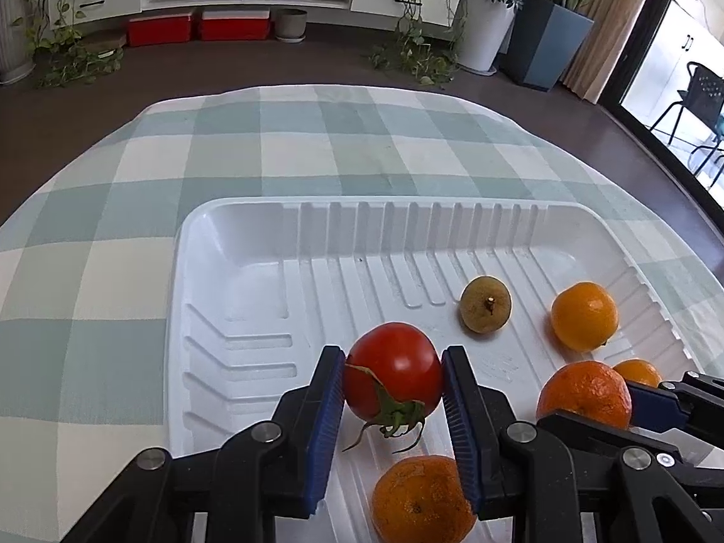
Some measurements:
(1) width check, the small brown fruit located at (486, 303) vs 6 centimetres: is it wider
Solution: No
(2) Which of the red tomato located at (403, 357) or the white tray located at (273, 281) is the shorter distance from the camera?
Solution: red tomato
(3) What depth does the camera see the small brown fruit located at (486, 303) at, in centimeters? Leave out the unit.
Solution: 19.0
